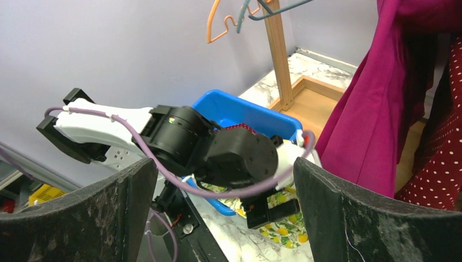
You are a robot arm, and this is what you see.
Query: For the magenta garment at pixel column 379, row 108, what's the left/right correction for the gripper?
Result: Right: 18.6 cm.
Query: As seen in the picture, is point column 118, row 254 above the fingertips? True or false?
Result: False.
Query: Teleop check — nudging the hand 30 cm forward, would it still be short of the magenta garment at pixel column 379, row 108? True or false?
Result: False.
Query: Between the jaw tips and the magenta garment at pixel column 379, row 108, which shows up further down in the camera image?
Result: The jaw tips.
